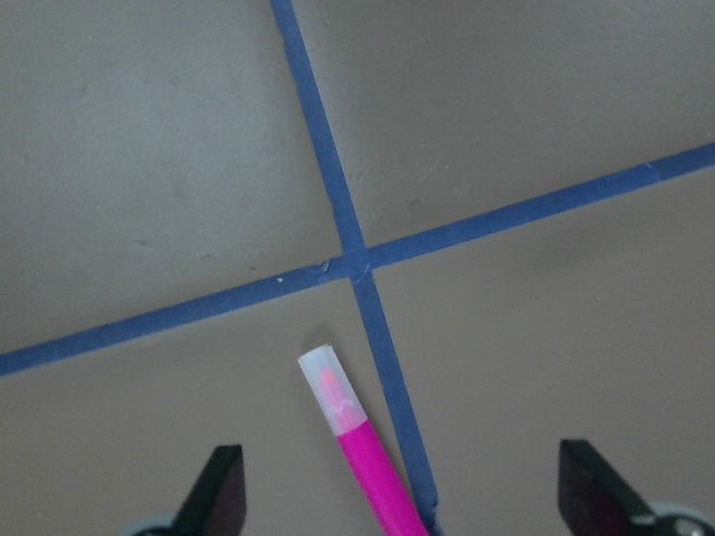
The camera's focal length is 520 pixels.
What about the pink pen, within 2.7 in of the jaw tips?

yes

